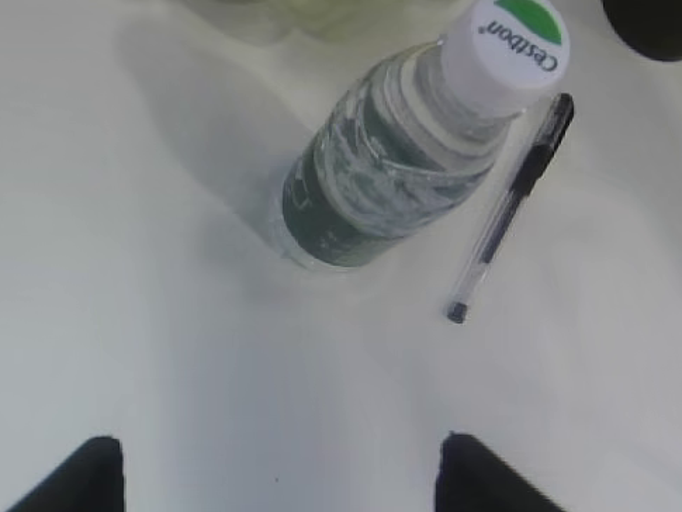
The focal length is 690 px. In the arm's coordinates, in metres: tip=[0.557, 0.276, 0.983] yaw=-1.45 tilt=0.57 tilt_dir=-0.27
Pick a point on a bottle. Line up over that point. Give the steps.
Bottle: at (381, 184)
Going straight down, the gripper lands at: (165, 438)
Gap right in the picture ≈ 0.063 m
Gap up in the picture ≈ 0.093 m
Picture right, in the arm's axes = (cos(yaw), sin(yaw)) = (cos(-1.45), sin(-1.45)) = (0.121, -0.993)
Picture up, in the arm's axes = (-sin(yaw), cos(yaw)) = (0.993, 0.121)
Move = gap right · picture right + gap up · picture up = 0.063 · (0.121, -0.993) + 0.093 · (0.993, 0.121) = (0.100, -0.051) m
Target = tip + move = (0.557, 0.276) + (0.100, -0.051) = (0.657, 0.225) m
Length of the move = √(0.100² + (-0.051)²) = 0.112 m
Already lined up (within 0.02 m)? 0.112 ≥ 0.02, so no
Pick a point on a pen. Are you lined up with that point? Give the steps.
Pen: at (508, 207)
Going straight down, the gripper lands at: (165, 438)
Gap right in the picture ≈ 0.183 m
Gap up in the picture ≈ 0.126 m
Picture right, in the arm's axes = (cos(yaw), sin(yaw)) = (cos(-1.45), sin(-1.45)) = (0.121, -0.993)
Picture up, in the arm's axes = (-sin(yaw), cos(yaw)) = (0.993, 0.121)
Move = gap right · picture right + gap up · picture up = 0.183 · (0.121, -0.993) + 0.126 · (0.993, 0.121) = (0.147, -0.166) m
Target = tip + move = (0.557, 0.276) + (0.147, -0.166) = (0.704, 0.110) m
Length of the move = √(0.147² + (-0.166)²) = 0.222 m
Lined up (within 0.02 m)? 0.222 ≥ 0.02, so no
